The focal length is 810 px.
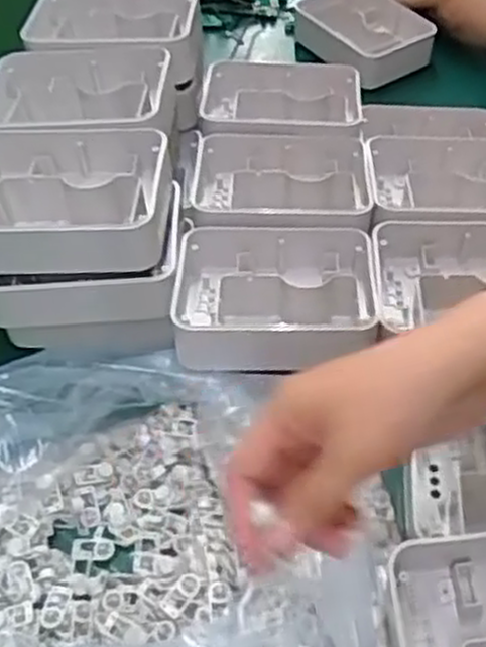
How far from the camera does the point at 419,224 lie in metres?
0.54

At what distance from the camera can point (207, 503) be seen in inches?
19.36

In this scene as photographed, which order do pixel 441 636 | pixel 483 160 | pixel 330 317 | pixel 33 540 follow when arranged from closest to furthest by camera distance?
pixel 441 636
pixel 33 540
pixel 330 317
pixel 483 160

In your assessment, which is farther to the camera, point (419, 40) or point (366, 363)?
point (419, 40)

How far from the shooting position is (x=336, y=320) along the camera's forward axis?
536 mm

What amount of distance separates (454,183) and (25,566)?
0.38 meters

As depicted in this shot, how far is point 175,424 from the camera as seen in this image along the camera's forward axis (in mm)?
518

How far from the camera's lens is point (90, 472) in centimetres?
50.5

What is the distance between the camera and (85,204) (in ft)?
1.70

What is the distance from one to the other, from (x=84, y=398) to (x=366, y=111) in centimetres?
35.4

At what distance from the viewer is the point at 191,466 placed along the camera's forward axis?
50.4 centimetres

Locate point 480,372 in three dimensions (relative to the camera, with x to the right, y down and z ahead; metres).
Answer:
(0.097, 0.020, 0.325)

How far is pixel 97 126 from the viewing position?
53.3 cm

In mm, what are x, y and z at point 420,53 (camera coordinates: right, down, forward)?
(176, -268, 770)

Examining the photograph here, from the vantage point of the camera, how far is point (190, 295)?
0.56 meters

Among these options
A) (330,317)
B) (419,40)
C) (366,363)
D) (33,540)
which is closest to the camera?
(366,363)

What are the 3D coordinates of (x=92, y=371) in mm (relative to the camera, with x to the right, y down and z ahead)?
(-91, 28, 512)

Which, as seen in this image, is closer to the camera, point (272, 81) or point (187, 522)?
point (187, 522)

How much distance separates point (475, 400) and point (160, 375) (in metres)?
0.23

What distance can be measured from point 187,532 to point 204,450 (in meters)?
0.05

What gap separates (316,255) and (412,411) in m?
0.24

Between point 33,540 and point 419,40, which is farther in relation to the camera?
point 419,40

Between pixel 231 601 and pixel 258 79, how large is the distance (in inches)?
16.74
